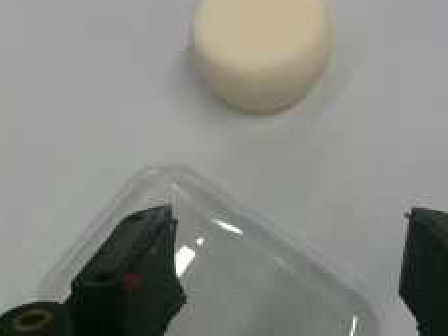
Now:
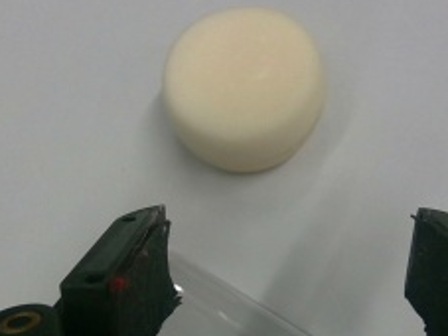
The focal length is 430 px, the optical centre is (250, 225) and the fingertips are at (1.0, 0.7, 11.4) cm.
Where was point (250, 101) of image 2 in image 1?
[267, 43]
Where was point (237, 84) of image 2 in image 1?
[257, 29]
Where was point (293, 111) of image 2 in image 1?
[301, 54]
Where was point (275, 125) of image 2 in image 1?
[286, 67]
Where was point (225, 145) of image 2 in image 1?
[243, 87]
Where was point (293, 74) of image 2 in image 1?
[302, 20]
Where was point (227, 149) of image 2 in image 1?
[245, 91]
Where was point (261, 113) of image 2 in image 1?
[275, 53]
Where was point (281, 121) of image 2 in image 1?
[291, 64]
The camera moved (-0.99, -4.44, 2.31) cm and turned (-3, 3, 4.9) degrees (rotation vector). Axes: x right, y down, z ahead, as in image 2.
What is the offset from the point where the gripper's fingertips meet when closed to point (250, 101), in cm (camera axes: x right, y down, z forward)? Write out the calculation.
Match in image 1: (267, 43)
Lens distortion: small
With the camera's turn undone = (267, 43) rotated by (3, -3, -4.9) degrees = (228, 16)
Parallax in y = 16 − 101 = -85 px
Pixels from centre = 16 − 225 = -209 px
Depth = (focal length × move down − pixels from centre × move ahead) / parallax = (430 × (-4.44) − (-209) × 2.31) / (-85) = (-1909.2 − (-482.79)) / (-85) = -1426.41 / (-85) = 16.8 cm
Right of the camera = (x − centre x) × depth / focal length = (250 − 250) × 16.8 / 430 = 0.0 cm
Down from the camera = (y − centre y) × depth / focal length = (101 − 225) × 16.8 / 430 = -4.8 cm
Offset = (right, down, depth) − fingertips = (0.0, -4.8, 16.8) − (1.0, 0.7, 11.4) = (-1.0, -5.5, 5.4) cm
Would the fingertips close on that exact spot? no
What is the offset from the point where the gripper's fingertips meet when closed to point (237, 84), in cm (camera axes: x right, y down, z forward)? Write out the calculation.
Match in image 1: (257, 29)
Lens distortion: small
With the camera's turn undone = (257, 29) rotated by (3, -3, -4.9) degrees = (216, 2)
Parallax in y = 2 − 84 = -82 px
Pixels from centre = 2 − 225 = -223 px
Depth = (focal length × move down − pixels from centre × move ahead) / parallax = (430 × (-4.44) − (-223) × 2.31) / (-82) = (-1909.2 − (-515.13)) / (-82) = -1394.07 / (-82) = 17.0 cm
Right of the camera = (x − centre x) × depth / focal length = (237 − 250) × 17.0 / 430 = -0.5 cm
Down from the camera = (y − centre y) × depth / focal length = (84 − 225) × 17.0 / 430 = -5.6 cm
Offset = (right, down, depth) − fingertips = (-0.5, -5.6, 17.0) − (1.0, 0.7, 11.4) = (-1.5, -6.3, 5.6) cm
Would the fingertips close on that exact spot? no
